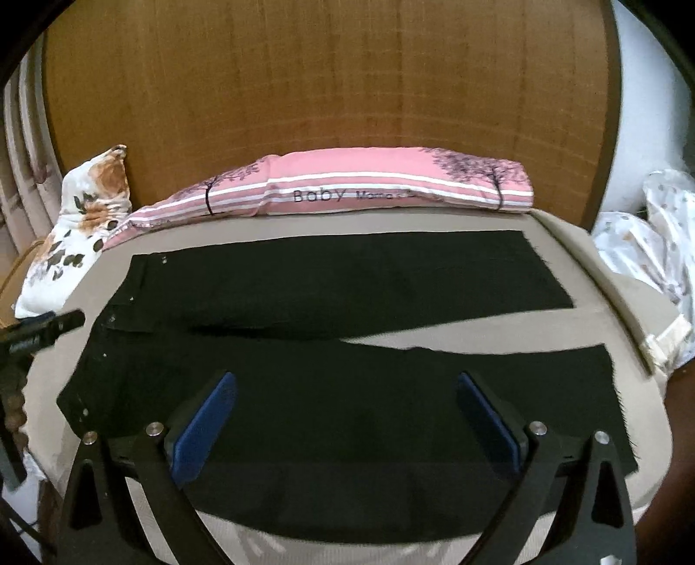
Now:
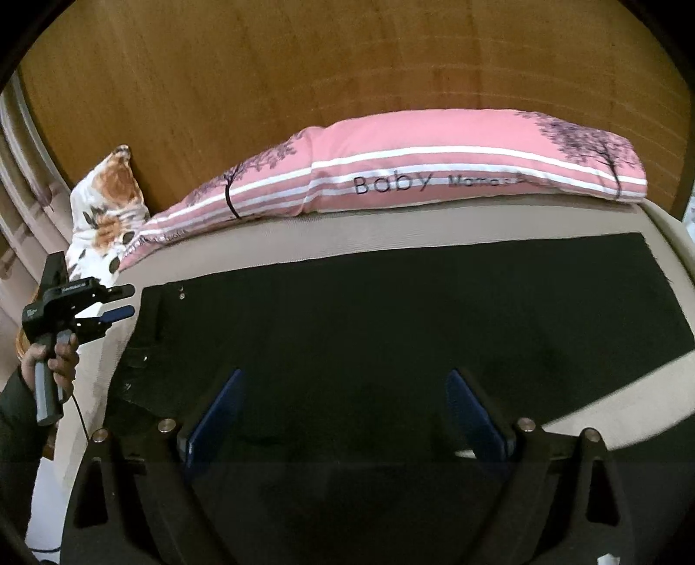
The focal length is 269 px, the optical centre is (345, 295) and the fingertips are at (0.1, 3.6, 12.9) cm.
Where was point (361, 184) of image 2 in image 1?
[298, 195]
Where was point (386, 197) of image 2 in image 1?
[313, 205]
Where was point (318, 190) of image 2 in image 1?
[269, 198]
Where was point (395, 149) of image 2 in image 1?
[324, 173]
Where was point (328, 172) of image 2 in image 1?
[277, 186]
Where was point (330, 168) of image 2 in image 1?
[279, 183]
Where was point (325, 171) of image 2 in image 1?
[275, 185]
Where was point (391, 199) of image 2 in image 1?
[316, 207]
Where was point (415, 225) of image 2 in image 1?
[330, 224]
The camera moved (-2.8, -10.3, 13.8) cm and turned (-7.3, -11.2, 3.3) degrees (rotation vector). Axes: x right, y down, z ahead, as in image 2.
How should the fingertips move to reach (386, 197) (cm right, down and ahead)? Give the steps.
Same point in image 1: (313, 205)
Lens distortion: small
Without the rotation = (313, 205) rotated by (7.3, 11.2, -3.3) degrees = (359, 166)
Parallax in y = 166 − 197 = -31 px
Pixels from centre = 166 − 295 = -129 px
Depth = (focal length × move down − pixels from centre × move ahead) ÷ parallax = (269 × (-10.3) − (-129) × 13.8) ÷ (-31) = (-2770.7 − (-1780.2)) ÷ (-31) = -990.5 ÷ (-31) = 32.0 cm
Right of the camera ≈ 5.2 cm
Down from the camera ≈ -12.2 cm
From the fingertips = (right, down, depth) − fingertips = (5.2, -12.2, 32.0) − (0.1, 3.6, 12.9) = (5.1, -15.8, 19.1) cm
Between the fingers? no
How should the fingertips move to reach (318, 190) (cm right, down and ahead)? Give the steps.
Same point in image 1: (269, 198)
Lens distortion: too large to triangulate
Depth ≈ 32.2 cm
Right of the camera ≈ -3.4 cm
Down from the camera ≈ -13.3 cm
From the fingertips = (right, down, depth) − fingertips = (-3.4, -13.3, 32.2) − (0.1, 3.6, 12.9) = (-3.5, -16.9, 19.3) cm
Between the fingers? no
